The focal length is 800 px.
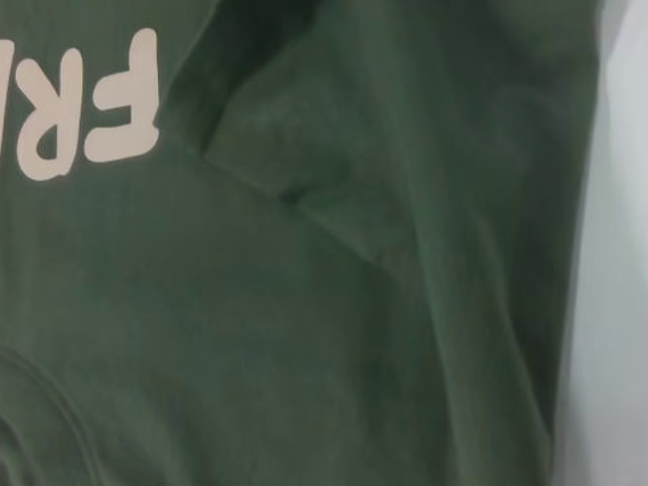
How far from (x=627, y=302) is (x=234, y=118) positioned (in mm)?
138

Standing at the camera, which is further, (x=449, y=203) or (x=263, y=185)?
(x=263, y=185)

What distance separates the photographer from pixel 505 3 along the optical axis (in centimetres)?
23.2

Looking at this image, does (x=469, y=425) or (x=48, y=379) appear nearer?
(x=469, y=425)

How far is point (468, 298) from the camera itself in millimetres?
217

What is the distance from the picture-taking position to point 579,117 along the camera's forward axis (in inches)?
8.76

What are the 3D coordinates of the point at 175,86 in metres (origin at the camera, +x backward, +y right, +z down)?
(-0.281, -0.052, -0.054)

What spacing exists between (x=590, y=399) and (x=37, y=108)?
0.23 m

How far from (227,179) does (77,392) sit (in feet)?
0.31

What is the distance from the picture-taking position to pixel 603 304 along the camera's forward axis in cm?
21.5

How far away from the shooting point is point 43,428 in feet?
0.97

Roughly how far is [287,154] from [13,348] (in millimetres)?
135

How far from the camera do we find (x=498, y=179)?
0.733ft

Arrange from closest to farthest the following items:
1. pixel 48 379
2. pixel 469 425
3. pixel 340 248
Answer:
pixel 469 425 < pixel 340 248 < pixel 48 379

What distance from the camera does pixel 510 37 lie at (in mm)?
231

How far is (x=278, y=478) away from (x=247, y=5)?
15.3 centimetres

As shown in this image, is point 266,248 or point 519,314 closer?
point 519,314

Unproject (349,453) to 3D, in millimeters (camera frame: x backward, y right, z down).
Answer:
(-240, 8, 63)

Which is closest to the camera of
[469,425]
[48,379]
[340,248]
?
[469,425]

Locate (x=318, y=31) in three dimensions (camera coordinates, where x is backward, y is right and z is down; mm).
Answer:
(-264, -2, -69)

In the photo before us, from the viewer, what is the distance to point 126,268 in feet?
0.95

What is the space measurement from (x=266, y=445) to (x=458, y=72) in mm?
128

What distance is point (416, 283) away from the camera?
0.24m
